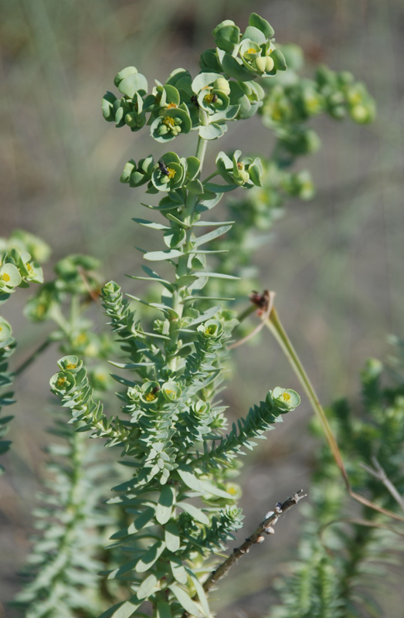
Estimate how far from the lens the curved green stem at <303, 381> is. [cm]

32.1 cm from the camera.

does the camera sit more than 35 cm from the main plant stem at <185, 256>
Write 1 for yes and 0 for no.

0

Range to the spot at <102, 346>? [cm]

The depth is 35.5 cm.

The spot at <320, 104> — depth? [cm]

41.8 cm, roughly.

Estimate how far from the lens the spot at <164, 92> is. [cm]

Estimated at 24.0 cm.

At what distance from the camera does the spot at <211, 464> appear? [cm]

About 26.3 cm.

